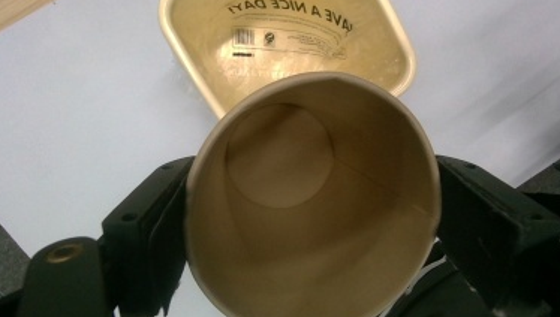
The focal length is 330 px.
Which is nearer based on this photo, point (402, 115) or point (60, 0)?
point (402, 115)

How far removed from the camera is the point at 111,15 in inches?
13.72

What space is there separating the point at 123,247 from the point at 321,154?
11.1 centimetres

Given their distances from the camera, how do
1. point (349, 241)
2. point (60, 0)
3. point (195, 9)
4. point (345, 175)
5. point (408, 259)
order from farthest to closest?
point (60, 0), point (195, 9), point (345, 175), point (349, 241), point (408, 259)

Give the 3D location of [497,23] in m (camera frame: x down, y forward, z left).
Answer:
(-0.175, 0.412, -0.282)

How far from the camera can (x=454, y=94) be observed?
0.420 metres

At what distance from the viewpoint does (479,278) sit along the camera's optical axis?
0.247 ft

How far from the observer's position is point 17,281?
1.085 metres

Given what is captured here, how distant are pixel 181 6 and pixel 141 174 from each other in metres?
0.210

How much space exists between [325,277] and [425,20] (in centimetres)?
40.3

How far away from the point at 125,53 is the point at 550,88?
21.54 inches

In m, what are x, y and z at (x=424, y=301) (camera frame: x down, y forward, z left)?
(0.219, 0.494, -0.222)

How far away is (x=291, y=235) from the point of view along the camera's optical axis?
0.130 meters

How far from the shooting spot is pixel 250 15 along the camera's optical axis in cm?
34.4

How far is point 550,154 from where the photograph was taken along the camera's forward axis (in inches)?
17.87

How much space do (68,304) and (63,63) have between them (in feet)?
1.251

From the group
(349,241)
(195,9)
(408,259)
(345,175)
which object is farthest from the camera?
(195,9)

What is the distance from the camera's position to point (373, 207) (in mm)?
111

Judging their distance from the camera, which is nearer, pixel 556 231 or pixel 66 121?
pixel 556 231

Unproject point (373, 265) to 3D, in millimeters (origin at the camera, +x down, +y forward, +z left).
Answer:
(31, 95, -27)

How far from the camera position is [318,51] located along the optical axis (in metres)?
0.368

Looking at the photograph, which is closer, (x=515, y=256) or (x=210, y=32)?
(x=515, y=256)

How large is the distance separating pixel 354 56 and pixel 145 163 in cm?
26.1
